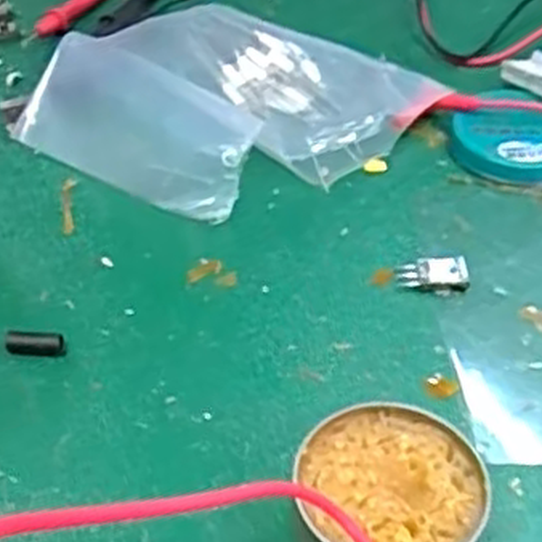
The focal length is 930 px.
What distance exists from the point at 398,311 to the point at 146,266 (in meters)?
0.113

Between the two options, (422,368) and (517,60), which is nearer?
(422,368)

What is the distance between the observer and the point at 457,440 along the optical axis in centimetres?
31.8

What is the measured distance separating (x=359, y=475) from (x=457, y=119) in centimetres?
23.1

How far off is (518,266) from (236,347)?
132mm

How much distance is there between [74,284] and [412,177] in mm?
173

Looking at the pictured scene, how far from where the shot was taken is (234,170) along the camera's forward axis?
1.400ft

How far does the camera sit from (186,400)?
0.361 meters

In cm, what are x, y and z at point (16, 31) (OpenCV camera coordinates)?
(-14.9, -14.1, 54.6)

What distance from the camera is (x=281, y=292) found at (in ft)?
1.317

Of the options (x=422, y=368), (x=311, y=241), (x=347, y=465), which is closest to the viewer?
(x=347, y=465)

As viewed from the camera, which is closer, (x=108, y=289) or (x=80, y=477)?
(x=80, y=477)

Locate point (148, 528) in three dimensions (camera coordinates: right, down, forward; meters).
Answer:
(-0.043, 0.090, 0.319)

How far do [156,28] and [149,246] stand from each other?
0.163 metres

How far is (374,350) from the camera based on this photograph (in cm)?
38.1

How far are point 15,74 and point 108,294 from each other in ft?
0.595

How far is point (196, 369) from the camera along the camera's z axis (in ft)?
1.216

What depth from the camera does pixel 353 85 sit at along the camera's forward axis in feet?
1.606

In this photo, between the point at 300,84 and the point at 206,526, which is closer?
the point at 206,526

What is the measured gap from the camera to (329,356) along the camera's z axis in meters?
0.377

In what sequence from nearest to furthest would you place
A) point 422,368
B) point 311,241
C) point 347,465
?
point 347,465 < point 422,368 < point 311,241

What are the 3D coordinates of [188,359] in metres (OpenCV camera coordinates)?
(-0.034, 0.036, 0.374)

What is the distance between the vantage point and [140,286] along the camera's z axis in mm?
405
